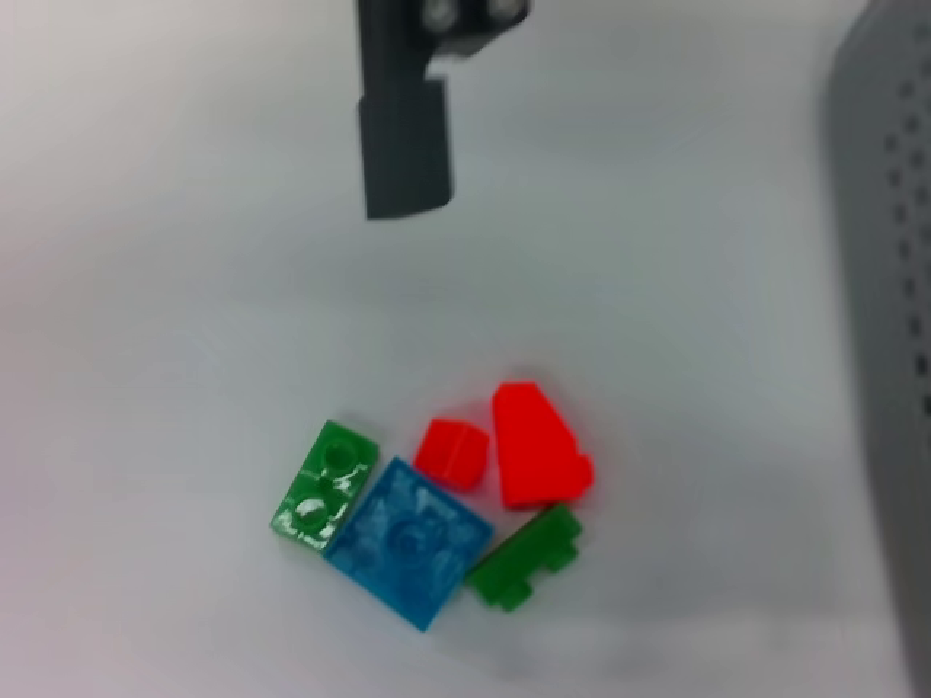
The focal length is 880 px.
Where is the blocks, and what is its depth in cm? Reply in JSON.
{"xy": [415, 543], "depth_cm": 22.8}
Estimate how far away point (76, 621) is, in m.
0.223
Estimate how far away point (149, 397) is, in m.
0.239
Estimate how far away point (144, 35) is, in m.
0.266
